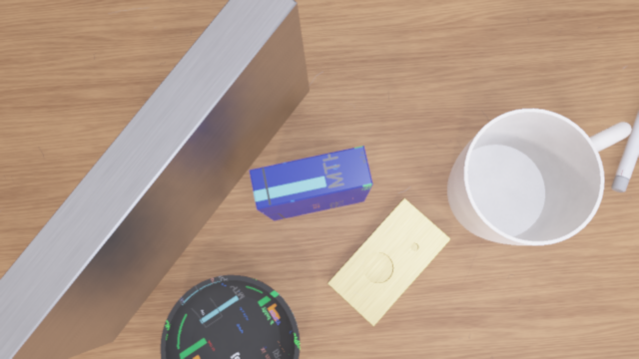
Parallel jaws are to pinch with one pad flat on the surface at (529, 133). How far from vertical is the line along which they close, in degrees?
86 degrees

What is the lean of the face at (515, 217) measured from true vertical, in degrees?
90 degrees

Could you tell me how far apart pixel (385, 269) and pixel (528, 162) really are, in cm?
13.2 cm

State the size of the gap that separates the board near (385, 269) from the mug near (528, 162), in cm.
1.3 cm

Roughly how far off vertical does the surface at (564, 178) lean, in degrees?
5 degrees

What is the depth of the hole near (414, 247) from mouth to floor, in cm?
0.4 cm

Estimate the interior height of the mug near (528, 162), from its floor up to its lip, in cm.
7.3 cm

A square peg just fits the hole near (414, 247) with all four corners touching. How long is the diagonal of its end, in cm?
0.6 cm

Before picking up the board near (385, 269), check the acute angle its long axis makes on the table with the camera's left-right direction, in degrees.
47 degrees

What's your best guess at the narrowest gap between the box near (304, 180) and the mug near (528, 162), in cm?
5.6 cm

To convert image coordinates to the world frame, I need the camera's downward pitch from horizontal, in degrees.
81 degrees

